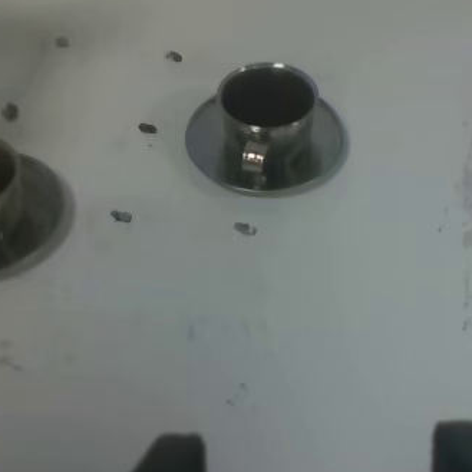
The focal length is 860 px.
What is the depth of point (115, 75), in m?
0.566
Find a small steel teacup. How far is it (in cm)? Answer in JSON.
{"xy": [267, 101], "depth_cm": 49.9}
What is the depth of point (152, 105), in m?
0.547
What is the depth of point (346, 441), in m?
0.397
